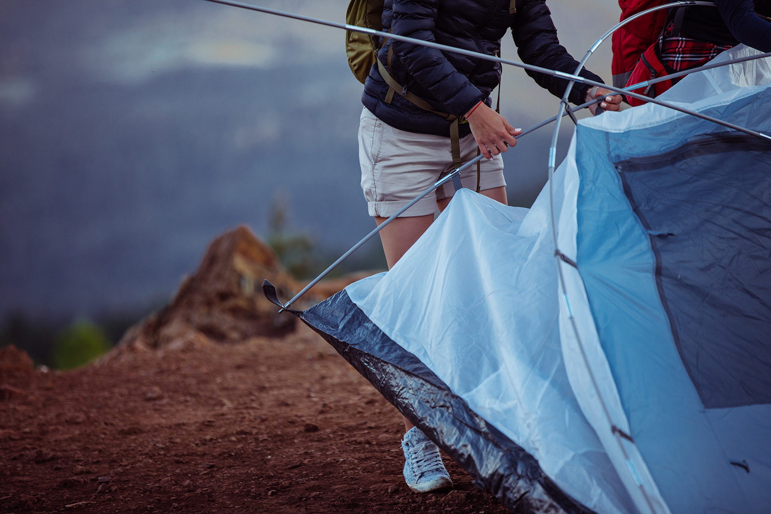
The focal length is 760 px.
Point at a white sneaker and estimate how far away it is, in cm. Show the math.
Pixel: (423, 463)
Edges: (409, 429), (435, 490)
Apparent span = sqrt((435 - 409)**2 + (490 - 429)**2) = 66 px
True span ~ 16.3 cm
Distance from the camera = focal length * true span / apparent span = 760 * 16.3 / 66 = 187.7 cm
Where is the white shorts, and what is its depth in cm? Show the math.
Pixel: (414, 168)
Edges: (360, 162), (505, 180)
Apparent span = sqrt((505 - 360)**2 + (180 - 162)**2) = 146 px
True span ~ 36.4 cm
Distance from the camera = focal length * true span / apparent span = 760 * 36.4 / 146 = 189.5 cm
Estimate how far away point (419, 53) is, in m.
1.690
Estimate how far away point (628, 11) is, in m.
2.053
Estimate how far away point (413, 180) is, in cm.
188.5
